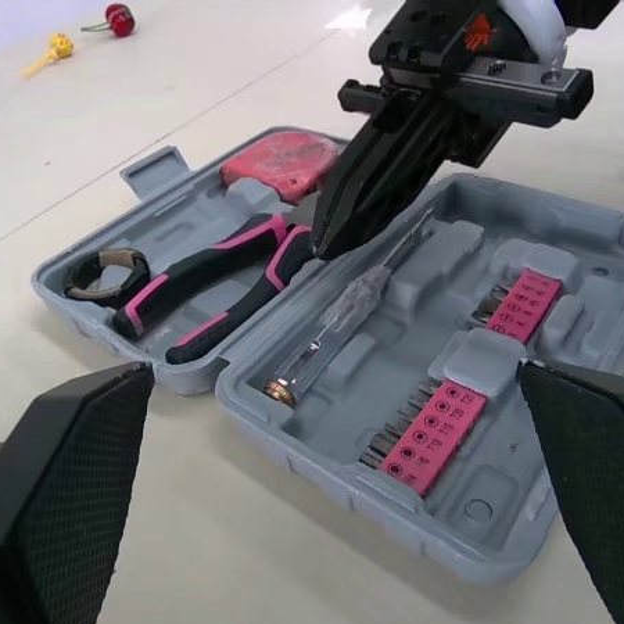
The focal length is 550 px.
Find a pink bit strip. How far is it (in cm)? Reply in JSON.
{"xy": [437, 433], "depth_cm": 18.1}
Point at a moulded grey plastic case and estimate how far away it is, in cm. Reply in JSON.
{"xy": [483, 520], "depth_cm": 16.8}
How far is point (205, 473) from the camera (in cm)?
20.2
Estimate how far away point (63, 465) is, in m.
0.065
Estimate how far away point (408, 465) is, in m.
0.173
